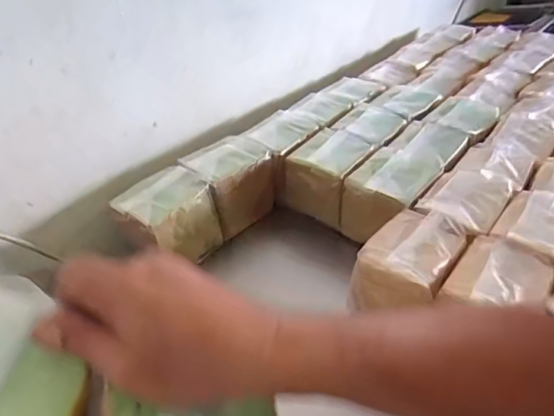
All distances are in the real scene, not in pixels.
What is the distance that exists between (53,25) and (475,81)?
85.9cm

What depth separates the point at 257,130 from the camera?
840 millimetres

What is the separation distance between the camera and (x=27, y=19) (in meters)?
0.583

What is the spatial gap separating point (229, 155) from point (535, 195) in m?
0.457

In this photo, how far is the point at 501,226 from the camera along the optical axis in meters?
0.639

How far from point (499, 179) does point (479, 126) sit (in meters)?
0.203

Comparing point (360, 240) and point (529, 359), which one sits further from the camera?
point (360, 240)

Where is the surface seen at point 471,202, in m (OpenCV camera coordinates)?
(0.275, -0.008, 0.681)

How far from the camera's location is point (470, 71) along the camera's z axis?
110.3 centimetres

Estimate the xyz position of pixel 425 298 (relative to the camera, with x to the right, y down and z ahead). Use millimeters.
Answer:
(176, 108, 568)

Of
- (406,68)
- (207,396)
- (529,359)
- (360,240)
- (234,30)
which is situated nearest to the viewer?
(207,396)

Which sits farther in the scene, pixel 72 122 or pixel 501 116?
pixel 501 116

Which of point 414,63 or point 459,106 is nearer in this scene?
point 459,106

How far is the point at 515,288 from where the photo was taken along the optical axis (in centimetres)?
56.7

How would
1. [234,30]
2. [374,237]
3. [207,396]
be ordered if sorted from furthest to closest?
[234,30], [374,237], [207,396]

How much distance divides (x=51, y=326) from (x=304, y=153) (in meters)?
0.596

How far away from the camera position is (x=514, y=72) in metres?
1.096

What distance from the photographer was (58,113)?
65.6 cm

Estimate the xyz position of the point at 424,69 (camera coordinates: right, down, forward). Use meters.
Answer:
(0.343, -0.323, 1.114)

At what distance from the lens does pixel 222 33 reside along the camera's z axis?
4.734 feet

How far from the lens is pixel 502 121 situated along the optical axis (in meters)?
0.905

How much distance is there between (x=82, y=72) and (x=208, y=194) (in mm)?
250

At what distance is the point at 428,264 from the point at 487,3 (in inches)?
65.78
